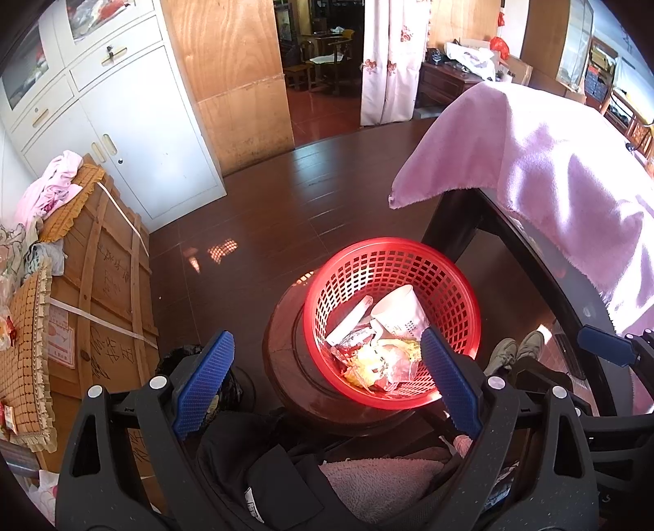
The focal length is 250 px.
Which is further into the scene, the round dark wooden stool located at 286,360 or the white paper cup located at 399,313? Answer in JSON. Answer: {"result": "round dark wooden stool"}
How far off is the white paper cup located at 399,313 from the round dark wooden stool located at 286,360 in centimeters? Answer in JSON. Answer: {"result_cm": 21.7}
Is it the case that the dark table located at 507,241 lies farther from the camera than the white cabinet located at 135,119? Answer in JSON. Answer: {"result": false}
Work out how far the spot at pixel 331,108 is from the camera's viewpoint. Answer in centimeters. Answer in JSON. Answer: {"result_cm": 202.7}
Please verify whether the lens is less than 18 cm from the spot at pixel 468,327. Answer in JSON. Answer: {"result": false}
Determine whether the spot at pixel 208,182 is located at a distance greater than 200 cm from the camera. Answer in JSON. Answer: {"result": false}
